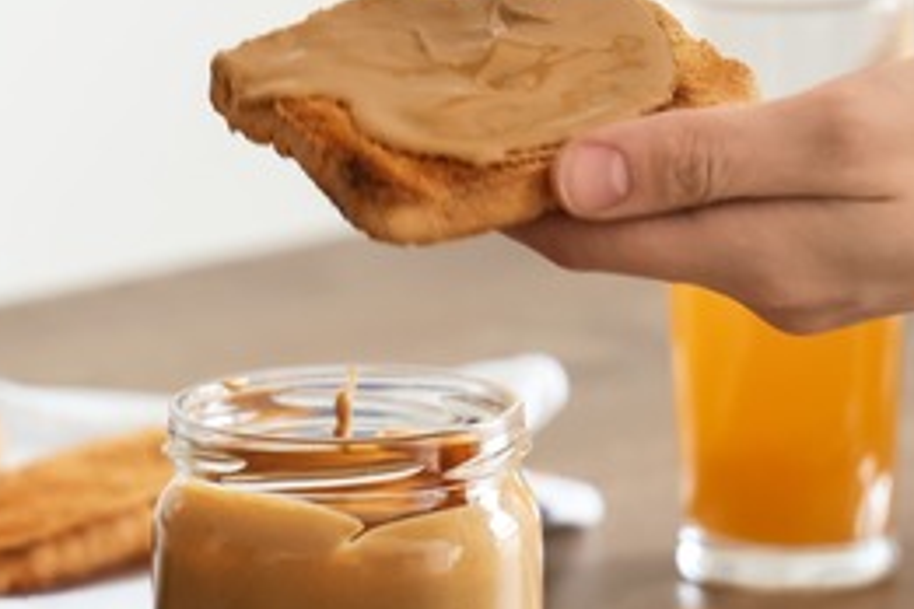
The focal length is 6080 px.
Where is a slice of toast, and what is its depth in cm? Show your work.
Position in the image: (435, 180)
Opposite edges: (239, 131), (744, 68)
Apparent span = √((744 - 239)² + (131 - 68)²) = 509 px
Actual span ≈ 11.8 cm
Distance = focal length × actual span / apparent span = 6080 × 11.8 / 509 = 141.0 cm
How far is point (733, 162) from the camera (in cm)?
136.8
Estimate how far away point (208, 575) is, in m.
1.340
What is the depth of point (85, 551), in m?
1.498
